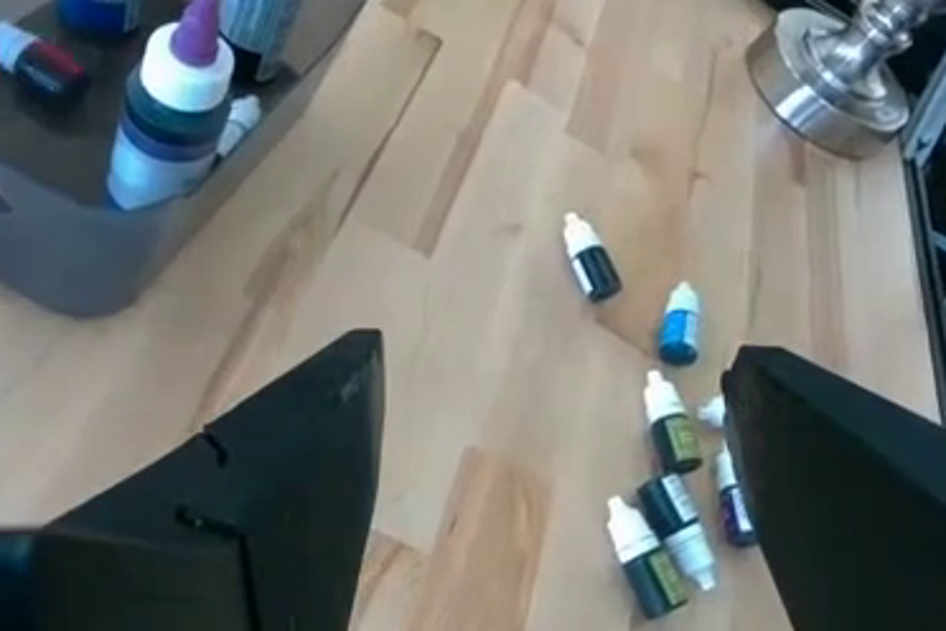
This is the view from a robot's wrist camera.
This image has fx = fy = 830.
the grey translucent tub at <49, 232> depth from viewpoint = 26 centimetres
the grey translucent tub at <49, 232> sideways correction = left by 15 centimetres
